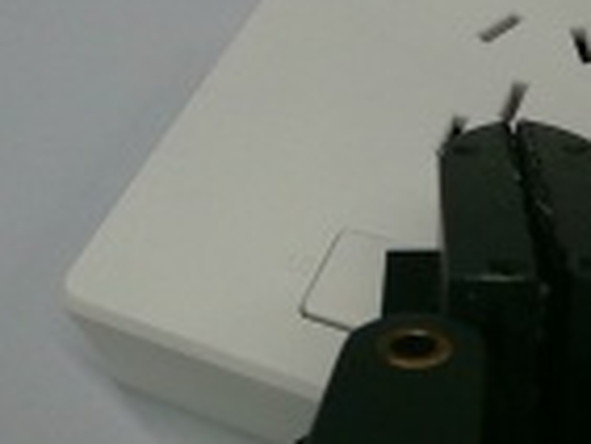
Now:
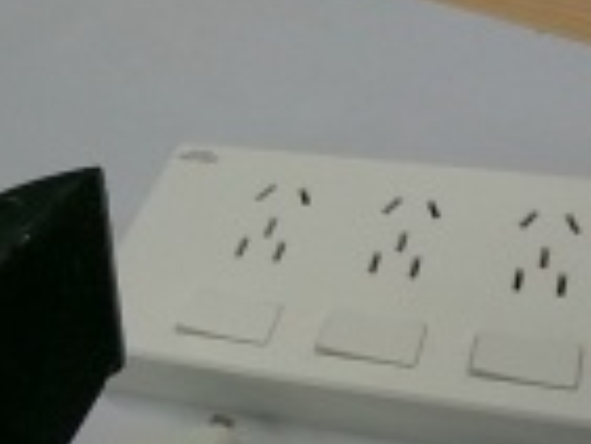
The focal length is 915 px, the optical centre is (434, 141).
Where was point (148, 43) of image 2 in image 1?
out of view
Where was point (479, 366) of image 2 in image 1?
out of view
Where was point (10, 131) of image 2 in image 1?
out of view
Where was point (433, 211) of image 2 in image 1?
out of view
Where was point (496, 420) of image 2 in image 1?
out of view
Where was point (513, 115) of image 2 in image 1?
out of view
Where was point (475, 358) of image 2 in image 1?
out of view
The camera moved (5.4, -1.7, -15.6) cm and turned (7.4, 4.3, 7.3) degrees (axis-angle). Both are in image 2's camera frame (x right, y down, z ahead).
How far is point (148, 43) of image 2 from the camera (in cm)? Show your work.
In image 1: out of view, so can't triangulate
Depth ~ 41.3 cm
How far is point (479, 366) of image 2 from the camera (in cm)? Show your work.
In image 1: out of view, so can't triangulate
Depth ~ 24.4 cm
